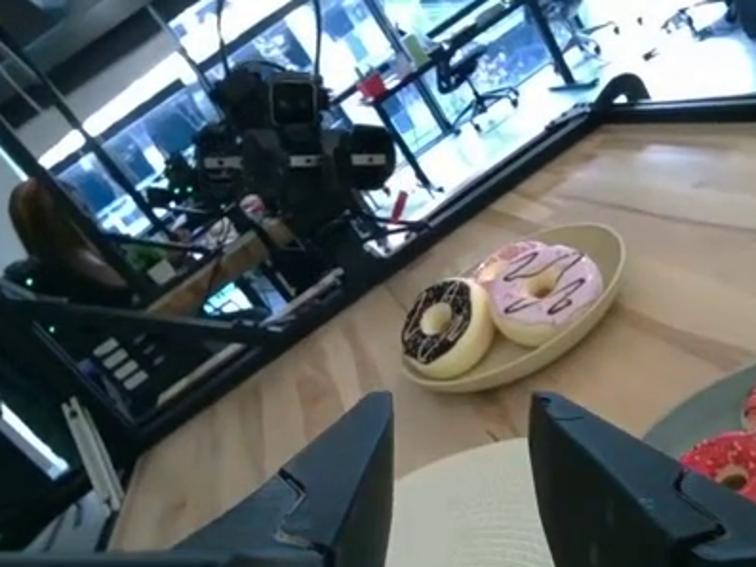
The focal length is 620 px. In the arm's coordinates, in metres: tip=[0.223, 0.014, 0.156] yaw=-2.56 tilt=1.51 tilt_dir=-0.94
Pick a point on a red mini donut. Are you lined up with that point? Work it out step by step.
Red mini donut: at (741, 459)
Where the gripper would land if it went straight down: below the image
Gap right in the image ≈ 0.047 m
Gap up in the image ≈ 0.117 m
Image right, in the arm's axes = (cos(yaw), sin(yaw)) = (cos(-2.56), sin(-2.56)) = (-0.836, -0.549)
Image up, in the arm's axes = (-sin(yaw), cos(yaw)) = (0.549, -0.836)
Move = gap right × image right + gap up × image up = 0.047 × (-0.836, -0.549) + 0.117 × (0.549, -0.836) = (0.025, -0.124) m
Target = tip + move = (0.223, 0.014) + (0.025, -0.124) = (0.248, -0.110) m
Distance to move = √(0.025² + (-0.124)²) = 0.126 m
Lined up (within 0.02 m)? 0.126 ≥ 0.02, so no
